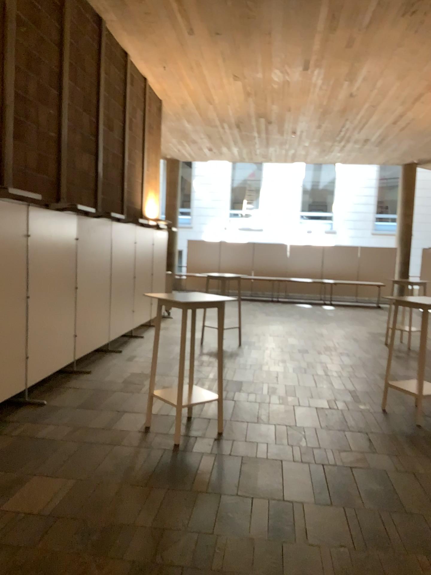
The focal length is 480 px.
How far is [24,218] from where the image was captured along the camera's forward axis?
460cm

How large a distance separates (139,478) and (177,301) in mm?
1402

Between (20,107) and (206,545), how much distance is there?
4.18 m

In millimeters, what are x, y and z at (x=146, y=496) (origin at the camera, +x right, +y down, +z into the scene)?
(-435, 1360, 3053)

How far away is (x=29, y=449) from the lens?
3.64 metres

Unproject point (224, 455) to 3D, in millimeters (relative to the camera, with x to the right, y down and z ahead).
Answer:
(76, 1349, 3727)

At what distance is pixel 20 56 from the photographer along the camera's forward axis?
184 inches

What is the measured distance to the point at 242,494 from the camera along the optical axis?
315 cm

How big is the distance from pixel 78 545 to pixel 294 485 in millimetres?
1482

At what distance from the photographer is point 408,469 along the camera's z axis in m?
3.70

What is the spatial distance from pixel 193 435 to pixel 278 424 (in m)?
0.86

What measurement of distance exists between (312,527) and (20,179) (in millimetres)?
3976

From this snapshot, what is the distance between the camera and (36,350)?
192 inches

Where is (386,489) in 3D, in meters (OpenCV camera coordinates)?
(1.18, 1.44, 3.33)

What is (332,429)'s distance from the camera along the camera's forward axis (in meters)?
4.40

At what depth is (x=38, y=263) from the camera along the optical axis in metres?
4.83

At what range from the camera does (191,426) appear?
4.22 meters
